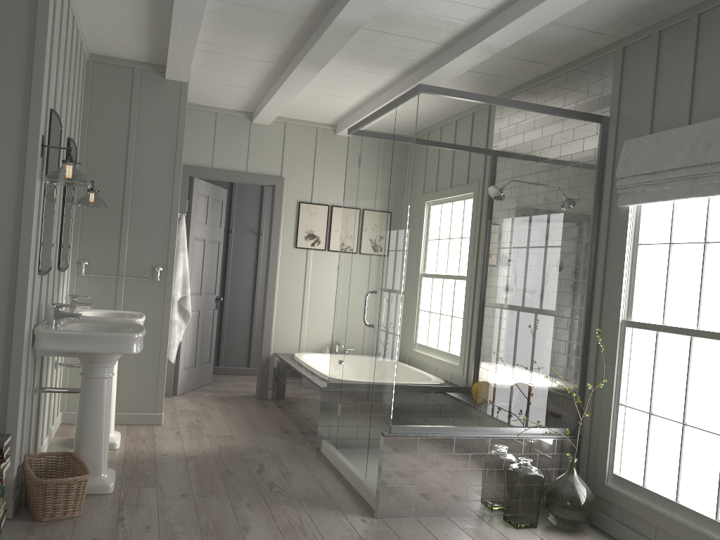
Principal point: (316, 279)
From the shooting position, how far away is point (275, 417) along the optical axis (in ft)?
17.8

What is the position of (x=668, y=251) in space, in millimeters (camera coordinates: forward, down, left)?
(3223, -147, -1825)

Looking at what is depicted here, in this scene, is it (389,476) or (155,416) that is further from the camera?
(155,416)

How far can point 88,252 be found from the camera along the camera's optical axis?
4.70 metres

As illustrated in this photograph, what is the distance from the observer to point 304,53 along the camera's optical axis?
13.3ft

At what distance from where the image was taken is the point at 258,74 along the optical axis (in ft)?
15.8

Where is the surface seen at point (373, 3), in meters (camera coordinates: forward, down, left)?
(3.16, -1.41, -0.29)

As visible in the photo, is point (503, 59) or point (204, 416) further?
point (204, 416)

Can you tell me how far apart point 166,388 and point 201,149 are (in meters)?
2.29

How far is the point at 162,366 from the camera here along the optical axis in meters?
4.87

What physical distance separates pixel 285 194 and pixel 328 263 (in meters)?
0.81

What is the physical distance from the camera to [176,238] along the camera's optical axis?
16.3 ft

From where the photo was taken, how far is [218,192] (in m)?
6.49

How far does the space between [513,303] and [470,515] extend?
1.22 metres

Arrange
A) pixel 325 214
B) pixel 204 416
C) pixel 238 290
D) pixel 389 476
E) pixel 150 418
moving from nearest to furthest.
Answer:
pixel 389 476, pixel 150 418, pixel 204 416, pixel 325 214, pixel 238 290

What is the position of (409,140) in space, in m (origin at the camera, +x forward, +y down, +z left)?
(3.44, -0.77, -0.52)

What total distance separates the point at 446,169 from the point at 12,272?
2289mm

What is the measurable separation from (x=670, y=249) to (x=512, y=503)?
1590 millimetres

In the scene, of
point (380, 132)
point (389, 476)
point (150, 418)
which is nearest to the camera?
point (389, 476)

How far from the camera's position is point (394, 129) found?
145 inches

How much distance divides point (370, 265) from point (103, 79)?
99.9 inches

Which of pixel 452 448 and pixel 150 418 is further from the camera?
pixel 150 418

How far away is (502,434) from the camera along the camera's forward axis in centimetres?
354
